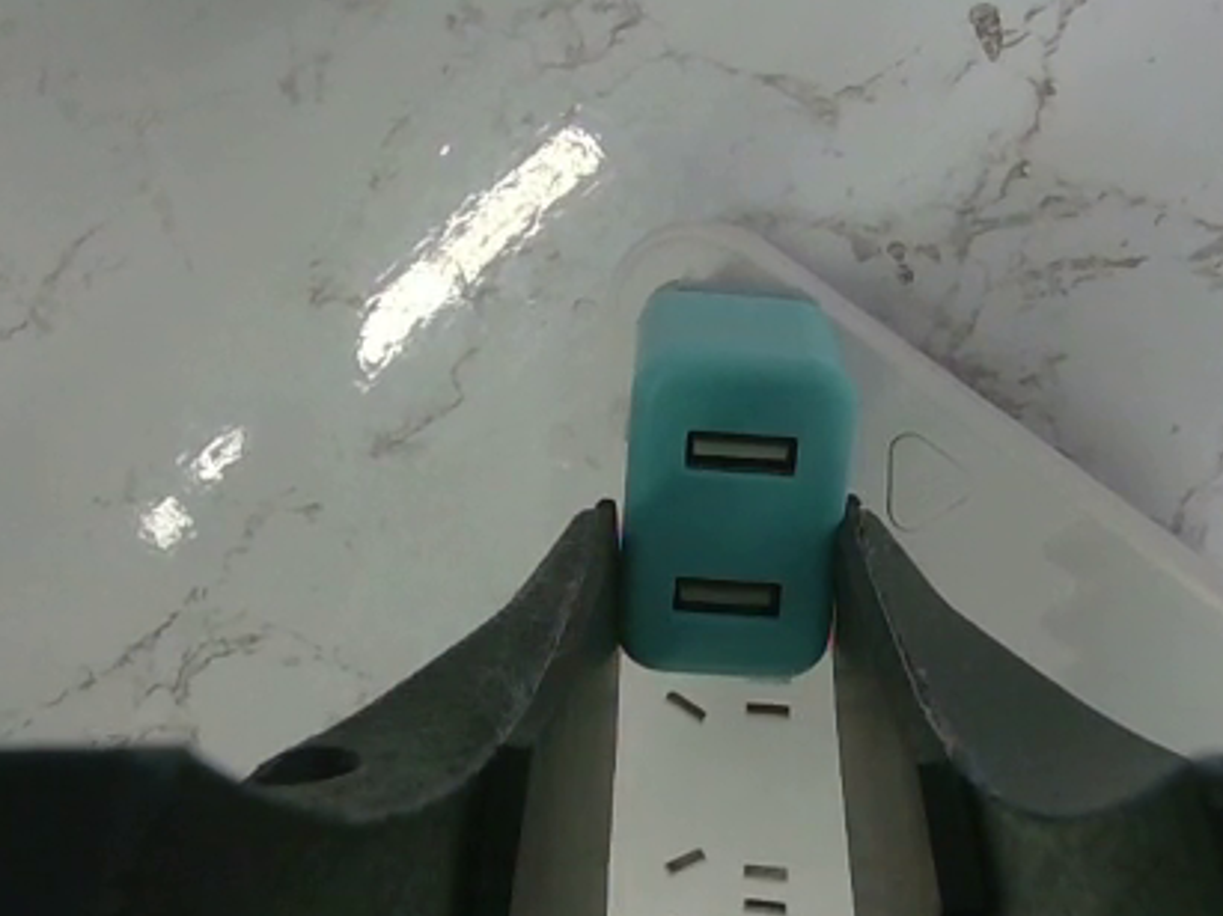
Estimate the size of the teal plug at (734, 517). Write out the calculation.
True size ≈ 4.6 cm
Edges: (722, 673), (751, 297)
Size in pixels = √((751 − 722)² + (673 − 297)²) = 377 px
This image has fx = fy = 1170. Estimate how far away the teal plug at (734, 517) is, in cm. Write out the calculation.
Distance = focal length × true size ÷ size in pixels = 1170 × 4.6 ÷ 377 = 14.3 cm
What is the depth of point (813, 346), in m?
0.137
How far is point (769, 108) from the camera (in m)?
0.222
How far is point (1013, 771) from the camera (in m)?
0.071
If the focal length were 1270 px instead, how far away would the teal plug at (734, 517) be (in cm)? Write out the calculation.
Distance = focal length × true size ÷ size in pixels = 1270 × 4.6 ÷ 377 = 15.5 cm
